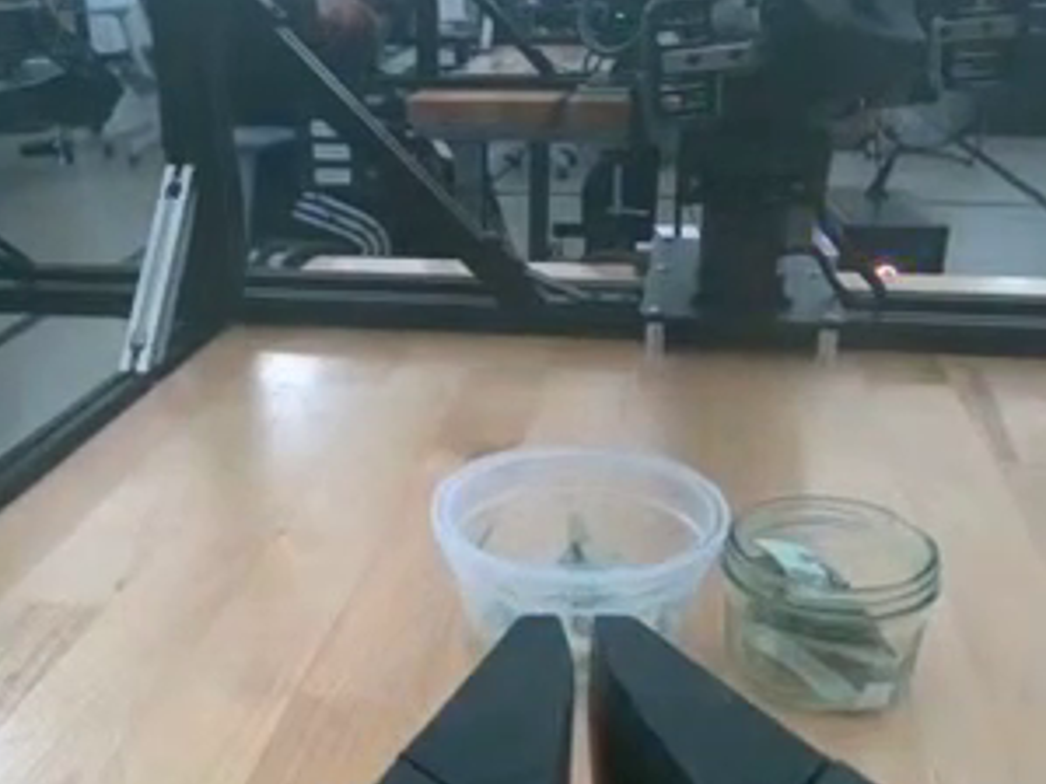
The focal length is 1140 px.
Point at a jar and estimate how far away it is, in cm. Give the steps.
Position in the image: (830, 565)
Edge pixels: (729, 605), (932, 605)
Apparent size = 932 − 729 = 203 px
True size ≈ 6.4 cm
Depth = focal length × true size ÷ apparent size = 1140 × 6.4 ÷ 203 = 35.9 cm
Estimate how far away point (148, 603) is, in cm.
45.2
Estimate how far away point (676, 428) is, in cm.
60.6
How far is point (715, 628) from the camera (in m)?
0.42
